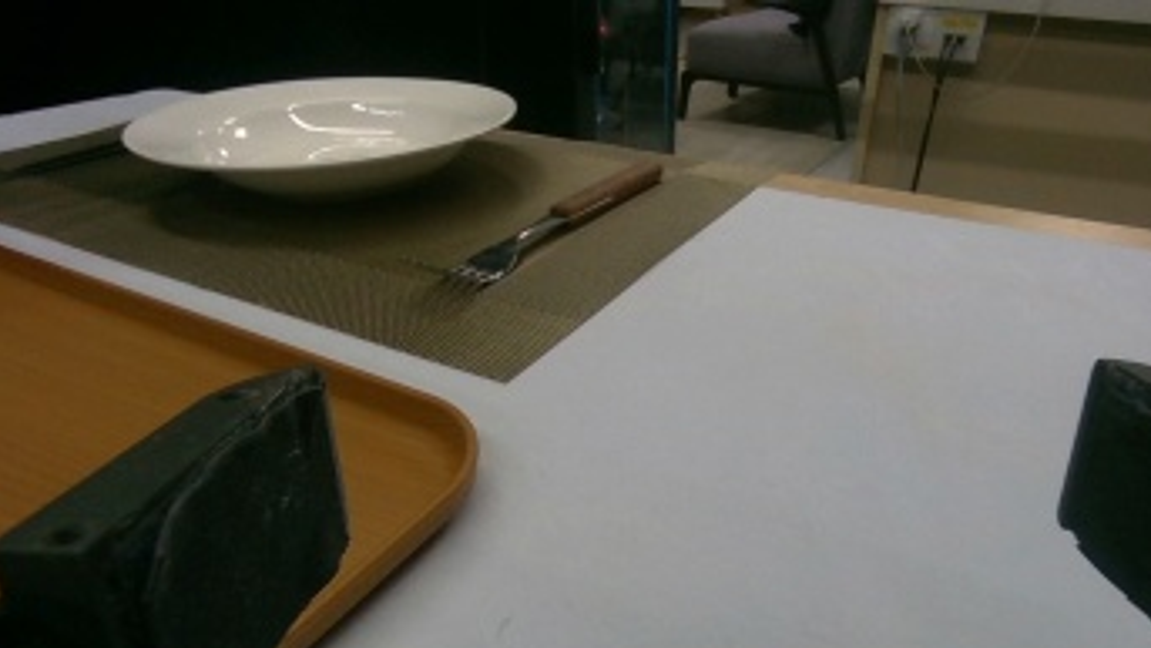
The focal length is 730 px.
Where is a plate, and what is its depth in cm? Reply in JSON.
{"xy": [323, 139], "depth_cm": 47.5}
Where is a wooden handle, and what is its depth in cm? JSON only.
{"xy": [595, 199], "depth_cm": 39.0}
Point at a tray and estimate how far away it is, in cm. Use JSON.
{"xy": [75, 360], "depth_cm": 25.7}
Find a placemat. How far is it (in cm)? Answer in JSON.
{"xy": [337, 263], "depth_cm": 33.7}
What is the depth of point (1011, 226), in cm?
40.4
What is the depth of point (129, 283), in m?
0.316
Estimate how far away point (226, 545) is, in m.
0.065
